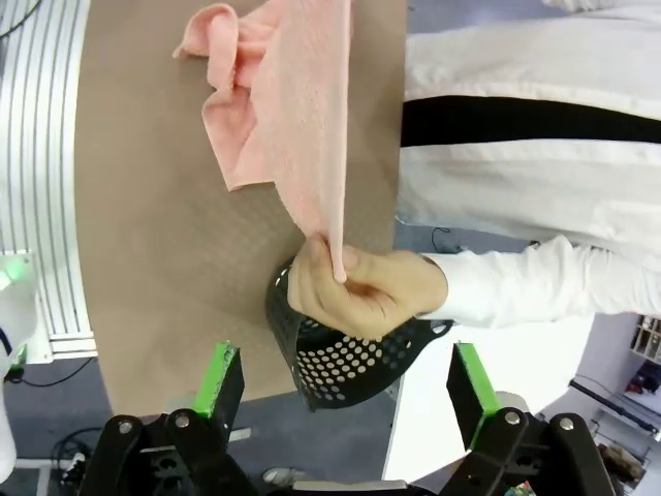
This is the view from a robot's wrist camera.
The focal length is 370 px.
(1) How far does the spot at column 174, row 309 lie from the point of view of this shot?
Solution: Roughly 0.602 m
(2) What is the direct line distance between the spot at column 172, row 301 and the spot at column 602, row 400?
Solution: Roughly 1.810 m
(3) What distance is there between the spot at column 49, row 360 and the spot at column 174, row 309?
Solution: Roughly 0.355 m
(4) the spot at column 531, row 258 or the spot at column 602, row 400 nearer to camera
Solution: The spot at column 531, row 258
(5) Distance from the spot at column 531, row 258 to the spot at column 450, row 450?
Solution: Roughly 1.010 m
